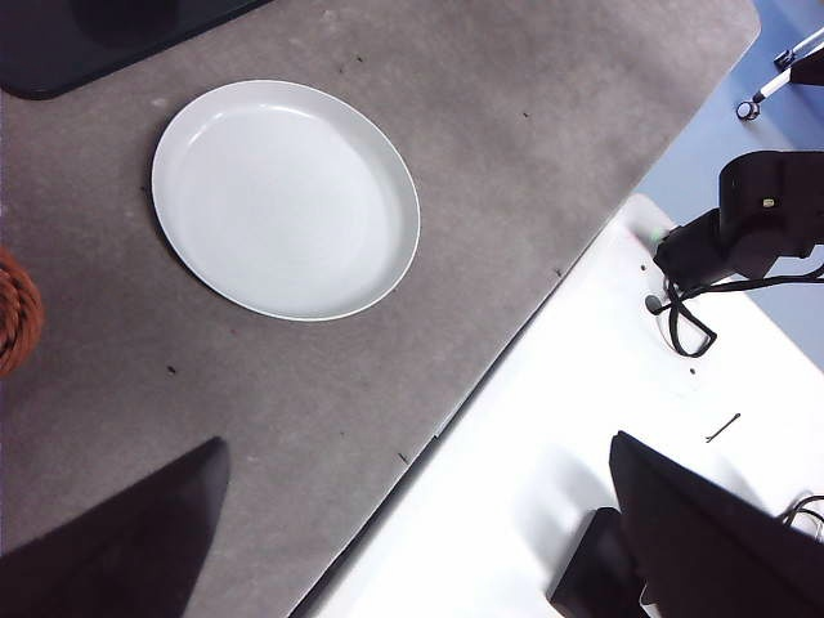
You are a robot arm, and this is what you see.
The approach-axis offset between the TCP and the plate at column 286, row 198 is 0.32 m.
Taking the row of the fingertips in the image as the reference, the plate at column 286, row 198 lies above it.
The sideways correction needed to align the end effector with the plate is 0.10 m left.
